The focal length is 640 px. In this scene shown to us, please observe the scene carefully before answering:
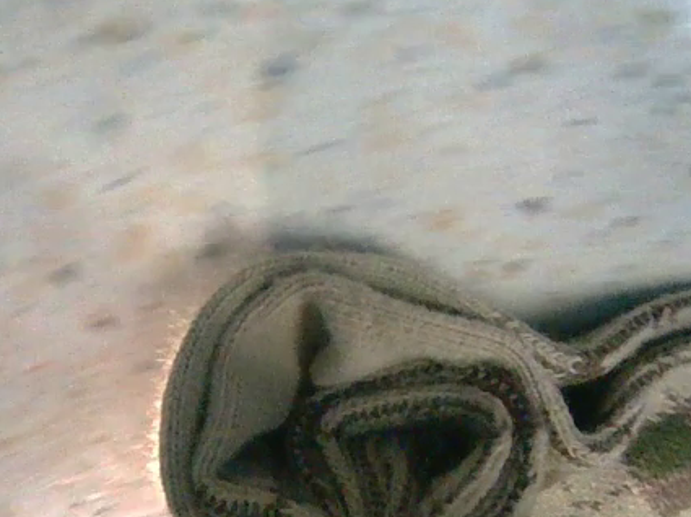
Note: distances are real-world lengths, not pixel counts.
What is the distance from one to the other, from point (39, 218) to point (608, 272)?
7.2 centimetres

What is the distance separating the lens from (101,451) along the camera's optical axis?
92mm

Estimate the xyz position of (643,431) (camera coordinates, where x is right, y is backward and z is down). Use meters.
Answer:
(0.047, -0.096, 0.027)

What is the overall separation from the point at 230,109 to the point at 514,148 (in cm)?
3.2

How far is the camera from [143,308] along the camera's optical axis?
77mm

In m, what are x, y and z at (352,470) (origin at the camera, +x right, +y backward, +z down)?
(0.001, -0.078, 0.027)

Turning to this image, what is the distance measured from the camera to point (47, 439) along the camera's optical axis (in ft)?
0.29

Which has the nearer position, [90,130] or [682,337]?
[90,130]

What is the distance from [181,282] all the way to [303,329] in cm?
1.6

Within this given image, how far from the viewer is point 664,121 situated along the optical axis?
73 millimetres

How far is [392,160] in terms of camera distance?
7.0 centimetres

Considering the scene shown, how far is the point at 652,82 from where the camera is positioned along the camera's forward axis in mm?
70

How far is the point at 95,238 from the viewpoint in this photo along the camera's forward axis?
7.0 centimetres

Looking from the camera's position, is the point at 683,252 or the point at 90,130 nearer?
the point at 90,130

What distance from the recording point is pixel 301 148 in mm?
68

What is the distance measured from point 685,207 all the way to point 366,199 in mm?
43

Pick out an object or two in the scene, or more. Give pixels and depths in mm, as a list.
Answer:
- brown-and-tan diamond checked sock [378,408]: 80 mm

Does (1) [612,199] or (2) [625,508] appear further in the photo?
(2) [625,508]
